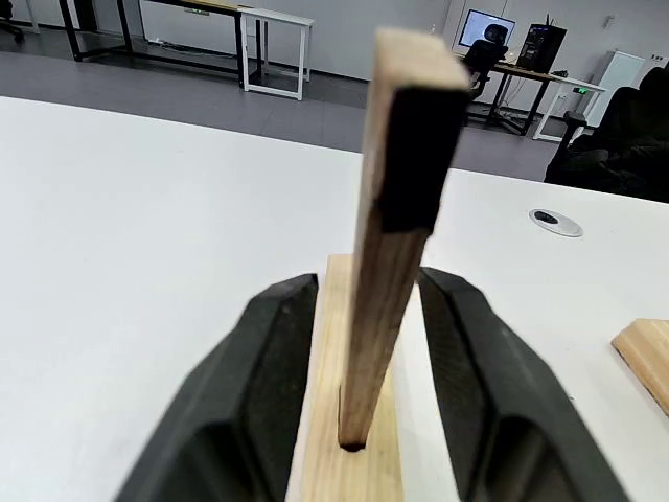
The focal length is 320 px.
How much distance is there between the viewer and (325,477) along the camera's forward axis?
0.379 feet

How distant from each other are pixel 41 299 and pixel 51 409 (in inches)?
3.11

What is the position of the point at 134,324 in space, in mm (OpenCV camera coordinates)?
(-128, 34, 189)

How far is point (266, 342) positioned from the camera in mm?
63

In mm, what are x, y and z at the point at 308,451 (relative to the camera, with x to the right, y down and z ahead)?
(-15, 71, 121)

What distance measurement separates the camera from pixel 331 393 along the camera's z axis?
0.457 feet

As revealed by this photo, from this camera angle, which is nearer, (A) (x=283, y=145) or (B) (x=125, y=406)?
(B) (x=125, y=406)

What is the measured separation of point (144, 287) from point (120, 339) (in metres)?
0.04

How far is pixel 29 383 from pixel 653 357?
36.1 centimetres

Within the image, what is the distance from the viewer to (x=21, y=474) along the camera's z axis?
125 millimetres

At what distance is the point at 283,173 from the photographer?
0.38 meters

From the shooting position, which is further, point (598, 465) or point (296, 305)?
point (296, 305)

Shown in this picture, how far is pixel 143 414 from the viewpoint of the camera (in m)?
0.15

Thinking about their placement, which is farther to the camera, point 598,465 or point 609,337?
point 609,337

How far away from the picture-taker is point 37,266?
210mm

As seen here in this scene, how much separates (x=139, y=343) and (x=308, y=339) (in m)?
0.14

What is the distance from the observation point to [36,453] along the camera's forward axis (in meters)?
0.13

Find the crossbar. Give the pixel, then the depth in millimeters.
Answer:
[402, 187], 50 millimeters
